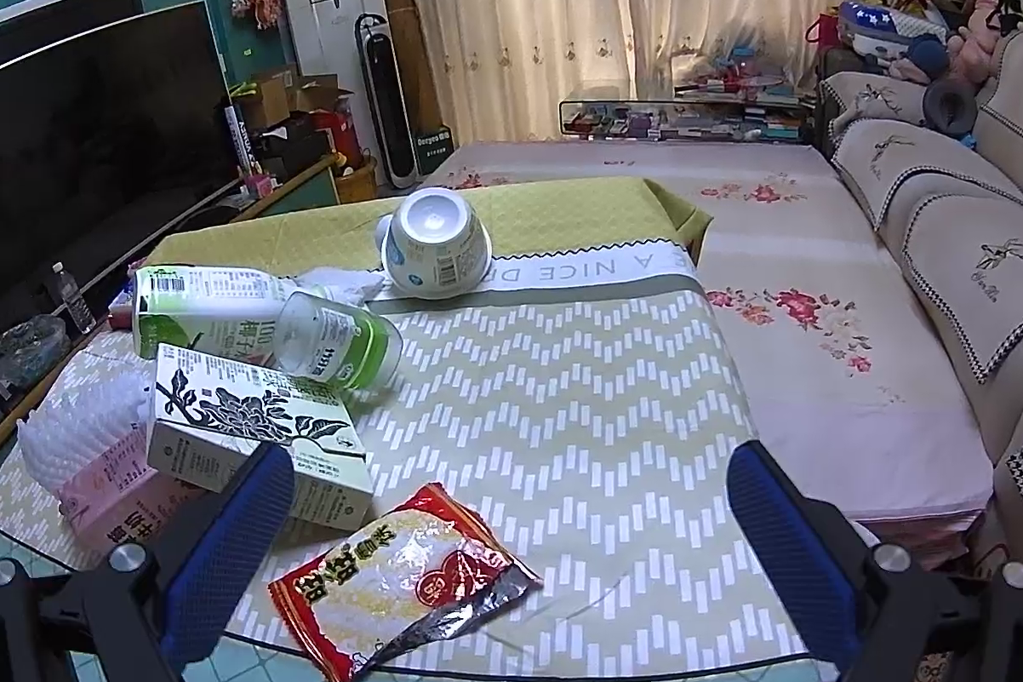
1. Pick the item nearer the photo's left edge: the plastic bottle located at (68, 286) or the white paper cup?
the plastic bottle
2. Pulling the plastic bottle located at (68, 286) to centre it in the picture: is the leading edge its left or right side?
right
